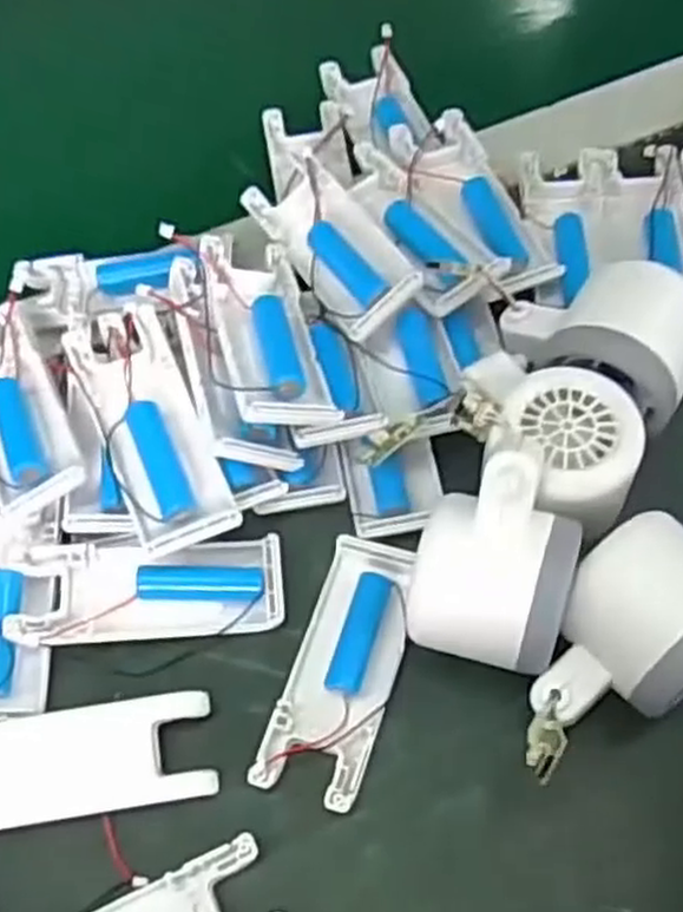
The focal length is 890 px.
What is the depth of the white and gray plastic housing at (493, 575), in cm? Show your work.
Edges: (524, 447), (466, 659)
True size ≈ 8.0 cm
Apparent size = sqrt((524 - 466)^2 + (659 - 447)^2) = 220 px
Distance from the camera = focal length * true size / apparent size = 890 * 8.0 / 220 = 32.4 cm
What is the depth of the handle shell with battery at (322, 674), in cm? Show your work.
Edges: (410, 552), (325, 808)
True size ≈ 10.5 cm
Apparent size = sqrt((410 - 325)^2 + (808 - 552)^2) = 270 px
Distance from the camera = focal length * true size / apparent size = 890 * 10.5 / 270 = 34.6 cm
